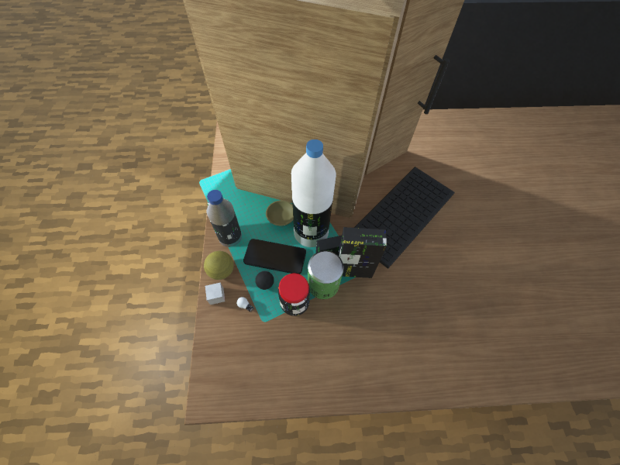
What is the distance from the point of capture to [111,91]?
2.01 meters

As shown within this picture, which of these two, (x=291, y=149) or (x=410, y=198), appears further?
(x=410, y=198)

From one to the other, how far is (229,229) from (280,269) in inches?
6.04

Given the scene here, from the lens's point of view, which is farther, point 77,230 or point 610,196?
point 77,230

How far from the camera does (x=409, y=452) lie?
1167 millimetres

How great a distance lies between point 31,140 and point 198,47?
177.0 centimetres

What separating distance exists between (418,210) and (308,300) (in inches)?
15.30

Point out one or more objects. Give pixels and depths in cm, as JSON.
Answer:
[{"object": "jar", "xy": [294, 294], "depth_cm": 69.3}, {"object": "bowl", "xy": [280, 213], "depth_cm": 90.0}, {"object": "keyboard", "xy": [406, 211], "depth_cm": 89.4}, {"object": "phone", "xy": [275, 256], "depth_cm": 83.4}]

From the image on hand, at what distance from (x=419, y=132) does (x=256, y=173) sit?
0.54m

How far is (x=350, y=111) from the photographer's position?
1.995ft

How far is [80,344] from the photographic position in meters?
1.32

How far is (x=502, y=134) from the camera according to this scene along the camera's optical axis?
1.06m

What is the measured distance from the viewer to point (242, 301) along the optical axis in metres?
0.76

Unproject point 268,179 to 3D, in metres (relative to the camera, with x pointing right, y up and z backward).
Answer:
(-0.103, 0.132, -0.860)

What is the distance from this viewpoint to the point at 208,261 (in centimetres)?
76.8

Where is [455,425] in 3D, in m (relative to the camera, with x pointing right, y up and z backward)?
(0.509, -0.674, -1.208)

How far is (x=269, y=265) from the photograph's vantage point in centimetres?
82.3

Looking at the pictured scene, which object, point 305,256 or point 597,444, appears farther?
point 597,444
